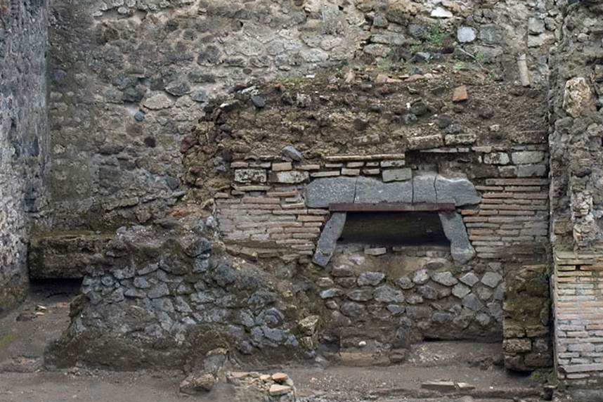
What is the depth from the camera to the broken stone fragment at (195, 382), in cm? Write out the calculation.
Edges: (180, 385), (216, 382)
Physical size across the view ≈ 26.9 cm
Size in the image = √((216 − 180)² + (385 − 382)²) = 36 px
Focal length ≈ 1130 px
Depth = focal length × physical size ÷ size in the image = 1130 × 26.9 ÷ 36 = 844.4 cm
